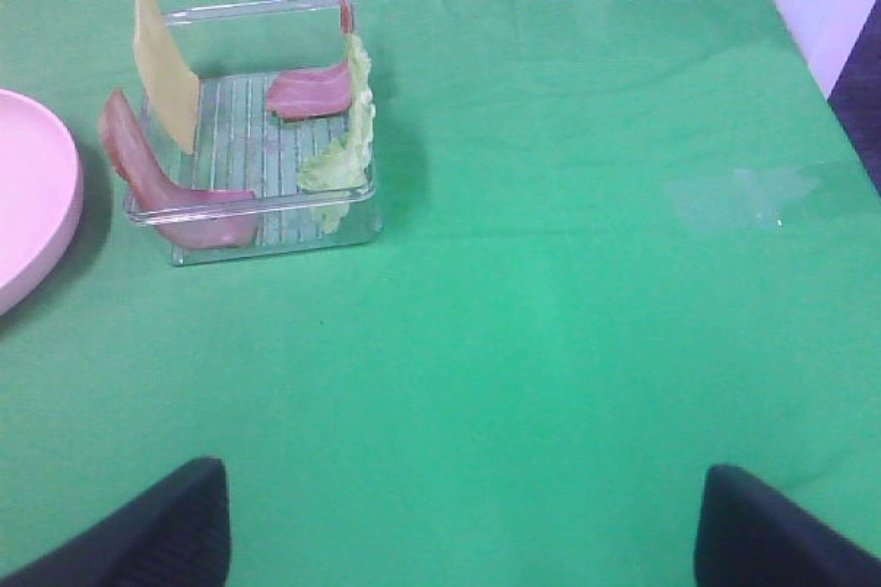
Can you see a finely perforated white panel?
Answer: No
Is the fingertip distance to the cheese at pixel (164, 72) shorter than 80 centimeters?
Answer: Yes
